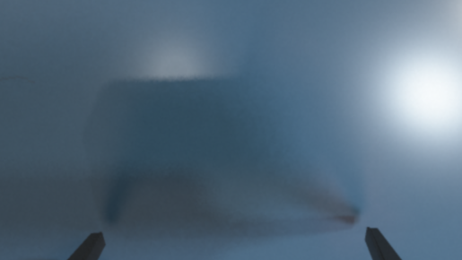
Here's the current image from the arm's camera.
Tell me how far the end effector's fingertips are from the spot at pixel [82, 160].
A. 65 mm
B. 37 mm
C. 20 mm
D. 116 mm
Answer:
A. 65 mm
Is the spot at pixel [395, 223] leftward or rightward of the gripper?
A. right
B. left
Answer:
A. right
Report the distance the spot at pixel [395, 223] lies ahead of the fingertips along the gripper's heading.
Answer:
8 mm
